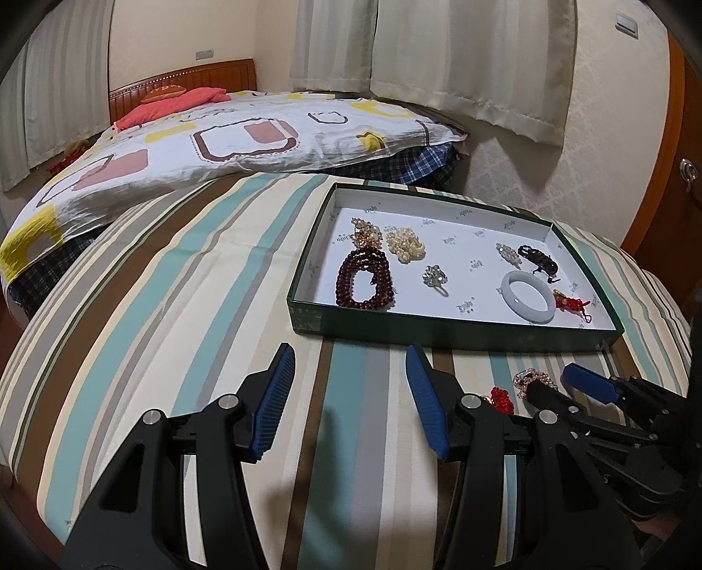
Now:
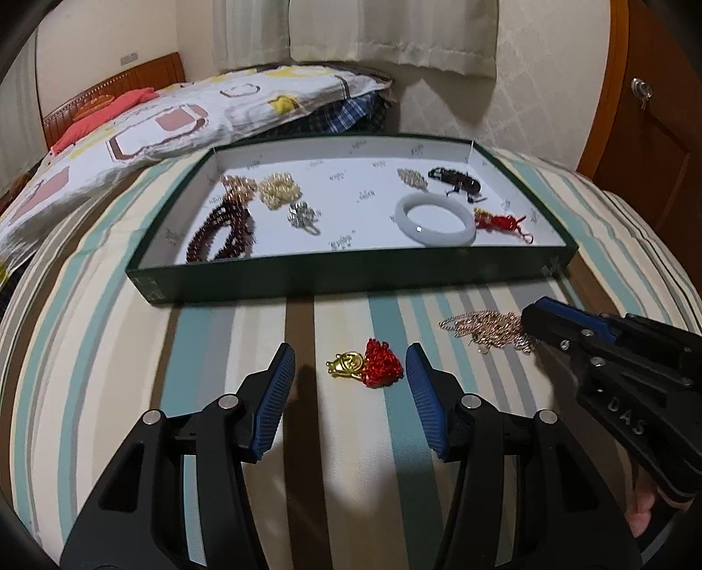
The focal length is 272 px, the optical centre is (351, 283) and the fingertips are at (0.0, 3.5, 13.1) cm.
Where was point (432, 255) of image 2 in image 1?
[531, 330]
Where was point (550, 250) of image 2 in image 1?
[604, 332]
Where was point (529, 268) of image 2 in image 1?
[588, 344]
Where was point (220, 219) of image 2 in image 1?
[359, 263]
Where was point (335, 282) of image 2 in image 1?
[467, 343]
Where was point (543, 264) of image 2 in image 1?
[597, 343]
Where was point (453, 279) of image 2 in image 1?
[542, 348]
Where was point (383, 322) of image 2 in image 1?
[499, 375]
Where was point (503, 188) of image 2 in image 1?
[573, 271]
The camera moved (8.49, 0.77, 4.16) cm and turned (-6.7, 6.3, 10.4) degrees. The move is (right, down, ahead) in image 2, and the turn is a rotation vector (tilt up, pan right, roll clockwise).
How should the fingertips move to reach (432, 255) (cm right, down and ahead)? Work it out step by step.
Same point in image 1: (531, 330)
Lens distortion: too large to triangulate
Depth by eye ≈ 14.8 cm
Right of the camera ≈ 4.6 cm
Down from the camera ≈ -1.6 cm
Offset = (right, down, depth) − fingertips = (4.6, -1.6, 14.8) − (0.0, 3.5, 13.1) = (4.6, -5.1, 1.7) cm
Would closing now pinch that exact spot? no
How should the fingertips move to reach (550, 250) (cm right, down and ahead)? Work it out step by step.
Same point in image 1: (604, 332)
Lens distortion: too large to triangulate
Depth by eye ≈ 15.5 cm
Right of the camera ≈ 14.2 cm
Down from the camera ≈ -2.4 cm
Offset = (right, down, depth) − fingertips = (14.2, -2.4, 15.5) − (0.0, 3.5, 13.1) = (14.2, -5.9, 2.4) cm
Would closing now pinch that exact spot? no
